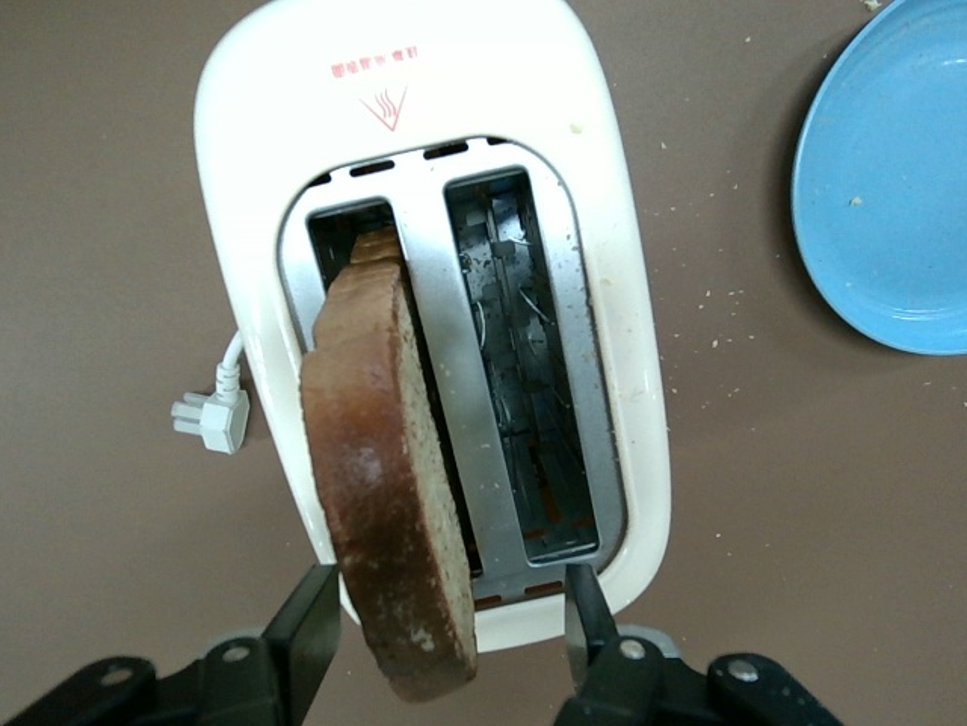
Operator: If you covered the half of the photo that does show the white toaster at (259, 136), which half would stay visible, right or left?
Robot: right
Operator: If someone looks at this photo as it is, which side, left or right, should they search for the white toaster at (259, 136)?
Robot: left
